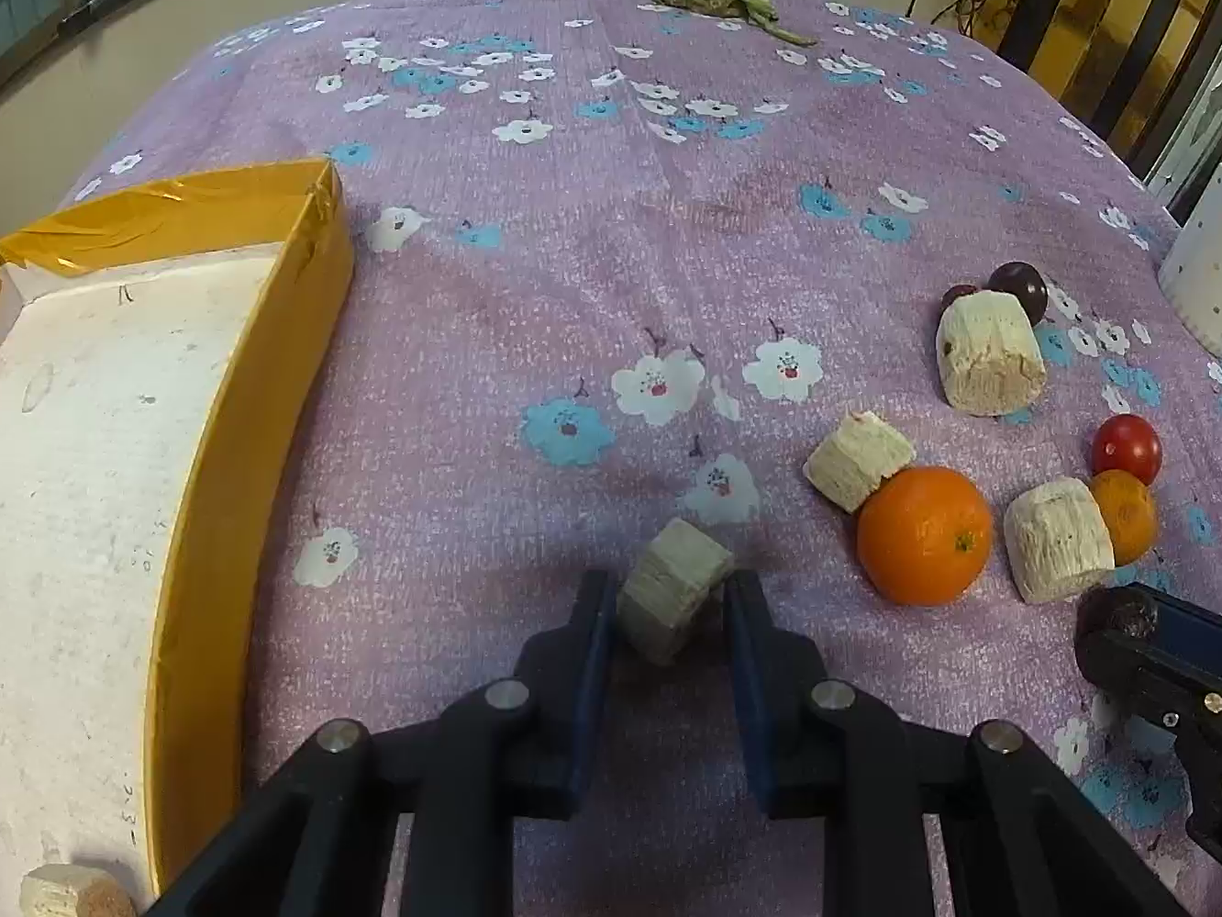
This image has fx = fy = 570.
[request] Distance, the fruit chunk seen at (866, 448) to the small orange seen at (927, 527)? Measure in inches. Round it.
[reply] about 1 inch
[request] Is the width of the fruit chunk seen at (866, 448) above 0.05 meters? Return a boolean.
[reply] false
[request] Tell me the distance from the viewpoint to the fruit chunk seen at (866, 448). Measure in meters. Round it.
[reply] about 0.13 meters
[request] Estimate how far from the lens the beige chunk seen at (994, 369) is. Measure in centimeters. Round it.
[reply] about 15 centimeters
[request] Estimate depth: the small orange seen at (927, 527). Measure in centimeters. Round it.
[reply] about 12 centimeters
